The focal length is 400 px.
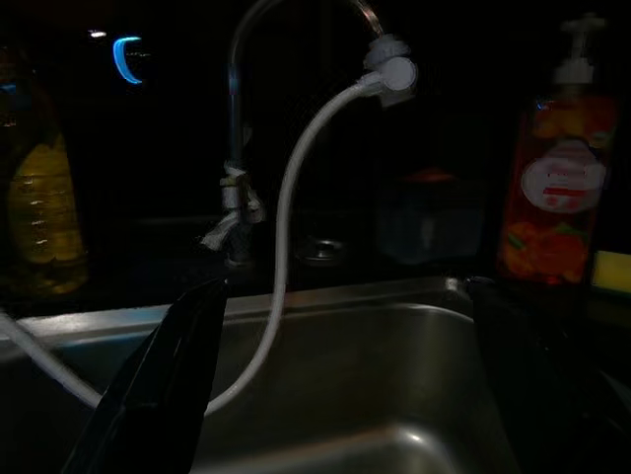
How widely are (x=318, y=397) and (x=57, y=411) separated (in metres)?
0.262

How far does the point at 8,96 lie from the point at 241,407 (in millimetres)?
378

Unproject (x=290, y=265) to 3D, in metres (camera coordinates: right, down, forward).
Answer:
(-0.028, 0.039, 0.473)

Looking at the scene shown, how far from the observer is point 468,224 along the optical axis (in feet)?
1.650

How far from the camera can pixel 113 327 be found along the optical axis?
1.296 feet

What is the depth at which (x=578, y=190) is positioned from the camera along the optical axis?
0.411 meters

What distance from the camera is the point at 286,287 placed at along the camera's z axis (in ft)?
1.469

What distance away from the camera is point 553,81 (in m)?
0.423

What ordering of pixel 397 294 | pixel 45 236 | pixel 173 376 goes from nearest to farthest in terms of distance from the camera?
pixel 173 376 → pixel 45 236 → pixel 397 294

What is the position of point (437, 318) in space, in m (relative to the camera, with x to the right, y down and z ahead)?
(0.140, 0.098, 0.451)

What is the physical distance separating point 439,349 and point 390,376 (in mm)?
68

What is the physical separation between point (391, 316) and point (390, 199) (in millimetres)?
142

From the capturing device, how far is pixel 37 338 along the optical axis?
1.224 feet

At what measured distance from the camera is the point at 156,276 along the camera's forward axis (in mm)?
445

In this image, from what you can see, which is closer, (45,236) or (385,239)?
(45,236)

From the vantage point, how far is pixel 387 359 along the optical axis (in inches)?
18.31

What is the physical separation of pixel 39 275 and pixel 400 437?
44.3 cm

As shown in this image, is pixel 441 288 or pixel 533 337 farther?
pixel 441 288

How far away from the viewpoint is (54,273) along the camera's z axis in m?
0.407

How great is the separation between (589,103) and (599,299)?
20.3 cm

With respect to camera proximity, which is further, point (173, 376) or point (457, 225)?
point (457, 225)

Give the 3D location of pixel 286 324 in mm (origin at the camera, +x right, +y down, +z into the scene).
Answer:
(-30, 100, 430)

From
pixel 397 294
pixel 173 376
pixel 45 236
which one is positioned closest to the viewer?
pixel 173 376
